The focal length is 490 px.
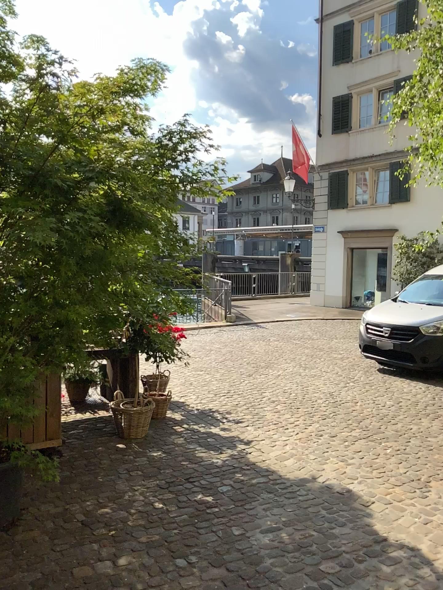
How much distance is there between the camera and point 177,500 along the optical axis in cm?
329

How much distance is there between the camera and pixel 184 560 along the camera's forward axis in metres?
2.59

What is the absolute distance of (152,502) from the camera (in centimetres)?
325

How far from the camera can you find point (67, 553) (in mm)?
2641

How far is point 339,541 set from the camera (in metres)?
2.79

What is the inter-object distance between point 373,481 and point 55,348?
2.45 m

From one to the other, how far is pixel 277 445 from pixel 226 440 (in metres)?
0.47

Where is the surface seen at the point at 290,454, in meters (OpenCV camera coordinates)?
(0.58, 1.36, 4.14)

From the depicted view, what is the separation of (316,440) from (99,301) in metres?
2.46

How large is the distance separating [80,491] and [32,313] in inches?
53.4

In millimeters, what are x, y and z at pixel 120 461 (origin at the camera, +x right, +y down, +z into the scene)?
(-831, 1362, 3973)

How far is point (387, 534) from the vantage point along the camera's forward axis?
9.43 feet

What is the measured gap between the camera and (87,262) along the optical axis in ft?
9.80

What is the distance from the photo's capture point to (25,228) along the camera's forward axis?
239cm

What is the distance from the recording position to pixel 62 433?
184 inches

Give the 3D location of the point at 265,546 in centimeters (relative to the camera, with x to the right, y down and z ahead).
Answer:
(24, 141, 273)
